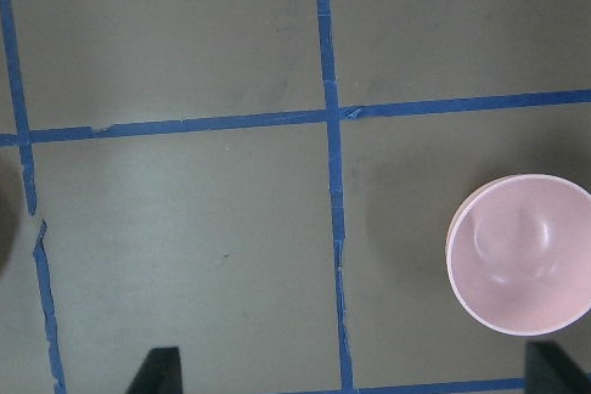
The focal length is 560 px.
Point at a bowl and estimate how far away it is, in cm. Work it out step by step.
Pixel: (530, 246)
Edge pixels: (530, 174), (530, 335)
Span in the image = 335 - 174 = 161 px
True span ≈ 11.6 cm
Distance = focal length · true span / span in the image = 560 · 11.6 / 161 = 40.3 cm
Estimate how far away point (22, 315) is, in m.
0.458
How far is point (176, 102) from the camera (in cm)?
43.4
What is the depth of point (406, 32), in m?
0.425
